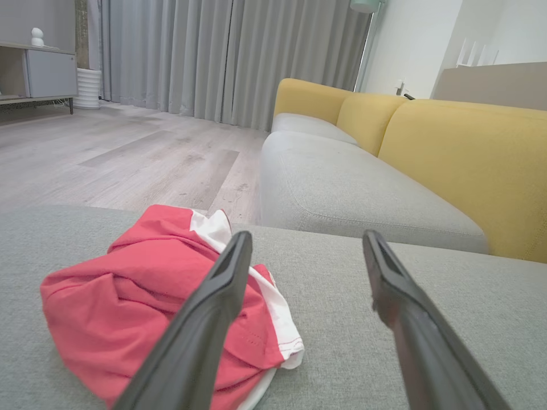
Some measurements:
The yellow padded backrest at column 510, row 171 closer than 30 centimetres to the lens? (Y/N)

N

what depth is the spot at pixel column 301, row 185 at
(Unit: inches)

Approximately 28.5 inches.

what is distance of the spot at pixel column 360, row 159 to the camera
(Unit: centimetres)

Depth: 108.0 centimetres.

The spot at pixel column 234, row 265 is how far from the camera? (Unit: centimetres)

Somewhere near 8.6 centimetres.

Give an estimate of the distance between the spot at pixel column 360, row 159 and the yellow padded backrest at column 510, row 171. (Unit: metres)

They're about 0.502 metres apart.

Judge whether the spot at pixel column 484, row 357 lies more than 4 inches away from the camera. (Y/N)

Y

